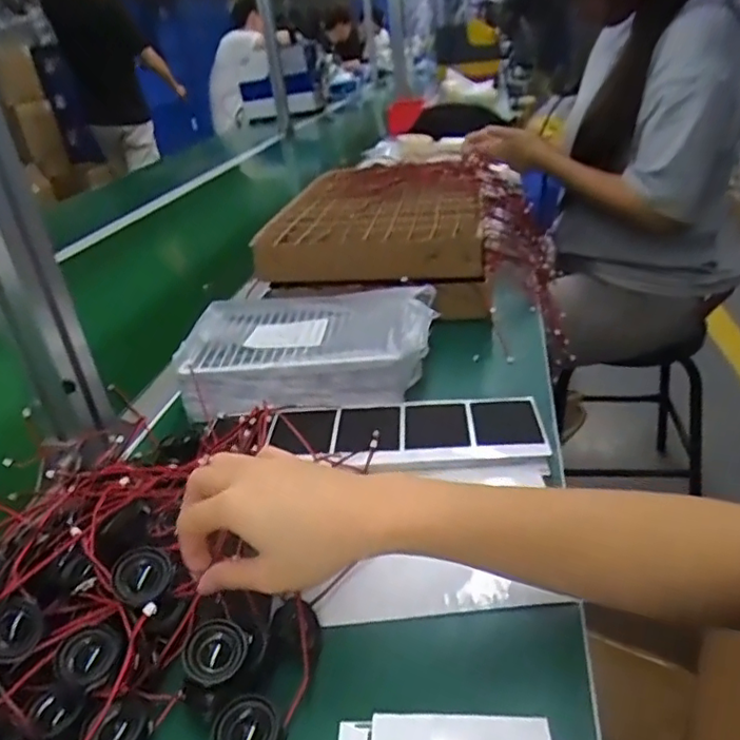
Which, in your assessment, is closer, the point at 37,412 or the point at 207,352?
the point at 37,412

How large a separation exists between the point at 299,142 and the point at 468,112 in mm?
1095

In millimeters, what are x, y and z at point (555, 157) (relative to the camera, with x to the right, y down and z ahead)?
(309, -355, 1035)

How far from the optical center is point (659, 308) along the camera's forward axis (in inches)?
43.74

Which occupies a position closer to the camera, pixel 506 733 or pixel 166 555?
pixel 506 733

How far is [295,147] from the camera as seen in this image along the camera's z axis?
2653 millimetres

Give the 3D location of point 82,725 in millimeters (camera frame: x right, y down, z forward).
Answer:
(-135, 168, 292)

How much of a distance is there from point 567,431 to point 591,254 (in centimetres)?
41.7

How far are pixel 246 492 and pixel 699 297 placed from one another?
102.9 cm

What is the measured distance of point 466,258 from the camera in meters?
0.645

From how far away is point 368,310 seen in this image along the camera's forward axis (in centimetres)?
57.4

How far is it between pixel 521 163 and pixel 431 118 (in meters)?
0.666

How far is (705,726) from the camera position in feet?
2.156

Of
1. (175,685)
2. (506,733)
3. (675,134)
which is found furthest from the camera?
(675,134)

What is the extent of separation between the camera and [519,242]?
82.1 cm

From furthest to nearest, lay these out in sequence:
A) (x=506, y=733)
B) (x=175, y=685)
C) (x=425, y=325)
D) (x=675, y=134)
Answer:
1. (x=675, y=134)
2. (x=425, y=325)
3. (x=175, y=685)
4. (x=506, y=733)

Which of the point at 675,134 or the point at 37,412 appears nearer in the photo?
the point at 37,412

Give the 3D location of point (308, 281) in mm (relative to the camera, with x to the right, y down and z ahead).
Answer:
(-68, -96, 678)

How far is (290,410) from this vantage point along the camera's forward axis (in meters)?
0.524

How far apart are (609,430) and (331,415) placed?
4.210ft

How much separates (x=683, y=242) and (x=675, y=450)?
2.591ft

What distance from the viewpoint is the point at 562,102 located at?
82.12 inches

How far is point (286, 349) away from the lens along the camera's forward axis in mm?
540
